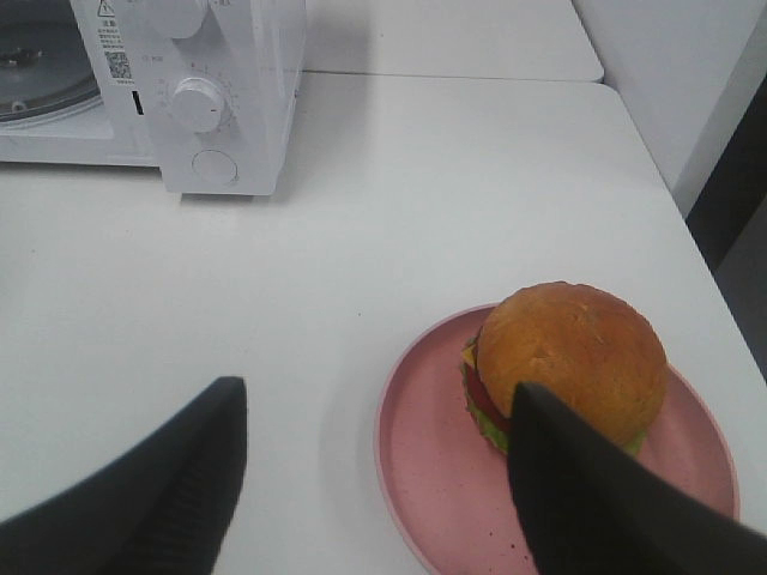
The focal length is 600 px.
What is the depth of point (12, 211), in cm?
50.4
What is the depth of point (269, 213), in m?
0.51
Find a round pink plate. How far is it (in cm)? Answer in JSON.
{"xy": [444, 442], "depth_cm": 35.3}
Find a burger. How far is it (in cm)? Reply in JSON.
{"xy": [565, 359], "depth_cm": 29.1}
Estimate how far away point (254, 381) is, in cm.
39.3
